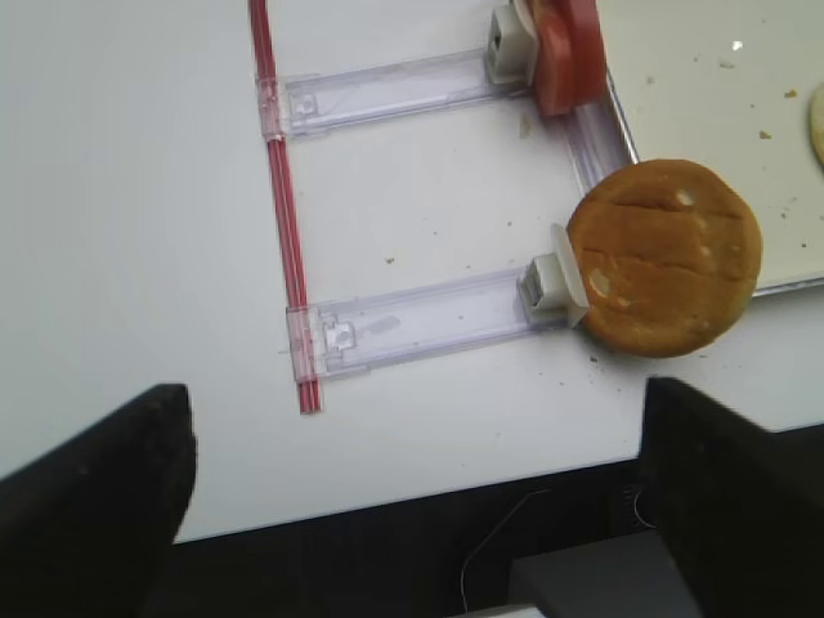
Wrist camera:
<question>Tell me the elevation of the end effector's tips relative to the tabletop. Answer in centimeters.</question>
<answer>roughly 19.2 cm</answer>
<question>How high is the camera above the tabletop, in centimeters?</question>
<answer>roughly 31.6 cm</answer>
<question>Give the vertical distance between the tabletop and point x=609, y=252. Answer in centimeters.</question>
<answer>roughly 3.5 cm</answer>
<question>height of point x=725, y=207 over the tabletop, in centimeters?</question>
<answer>roughly 6.6 cm</answer>
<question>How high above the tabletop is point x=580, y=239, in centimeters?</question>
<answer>roughly 2.9 cm</answer>
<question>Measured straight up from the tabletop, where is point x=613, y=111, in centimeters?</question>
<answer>roughly 1.8 cm</answer>
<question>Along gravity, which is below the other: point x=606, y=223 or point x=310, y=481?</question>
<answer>point x=310, y=481</answer>
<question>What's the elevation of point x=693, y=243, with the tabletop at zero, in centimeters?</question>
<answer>roughly 5.9 cm</answer>
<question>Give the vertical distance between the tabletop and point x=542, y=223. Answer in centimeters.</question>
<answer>roughly 0.0 cm</answer>
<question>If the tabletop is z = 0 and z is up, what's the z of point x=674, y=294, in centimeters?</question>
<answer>roughly 4.9 cm</answer>
